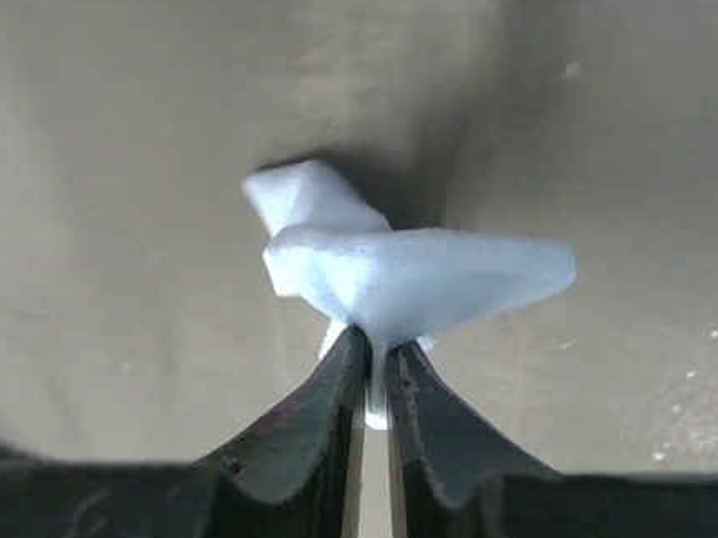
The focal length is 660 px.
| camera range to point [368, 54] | 0.157 m |
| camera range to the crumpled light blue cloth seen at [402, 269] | 0.133 m |
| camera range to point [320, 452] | 0.081 m |
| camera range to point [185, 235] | 0.220 m |
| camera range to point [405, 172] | 0.173 m |
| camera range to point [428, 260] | 0.132 m |
